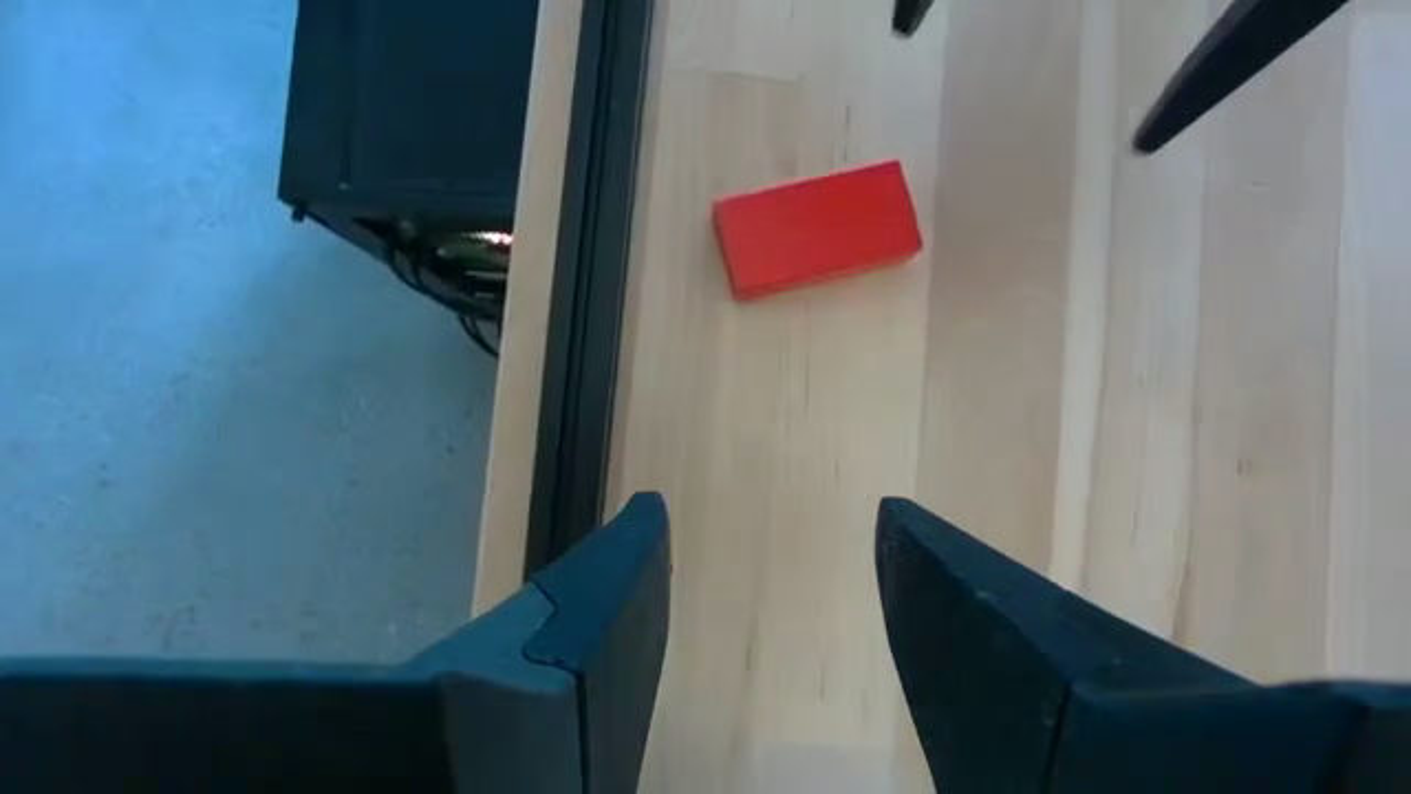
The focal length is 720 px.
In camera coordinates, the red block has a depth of 220 mm.
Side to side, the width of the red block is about 32 mm.
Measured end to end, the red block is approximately 63 mm.
